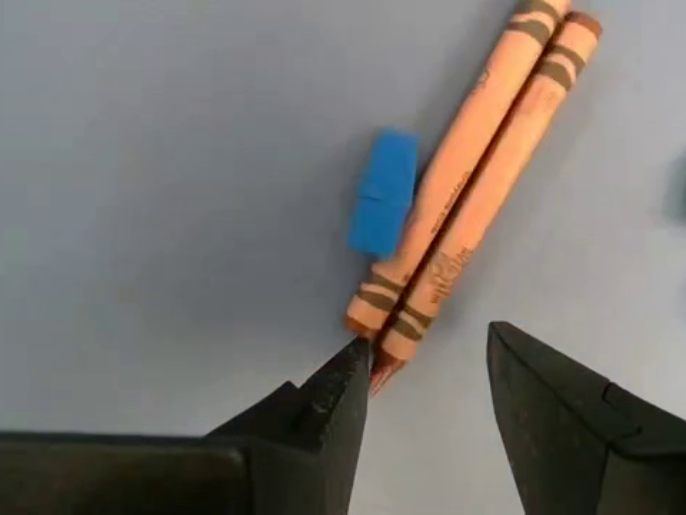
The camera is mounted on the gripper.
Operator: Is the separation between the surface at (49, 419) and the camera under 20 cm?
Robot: Yes
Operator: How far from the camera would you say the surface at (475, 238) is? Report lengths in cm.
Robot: 10.2 cm
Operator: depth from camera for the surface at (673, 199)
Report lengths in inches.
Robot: 4.7 in
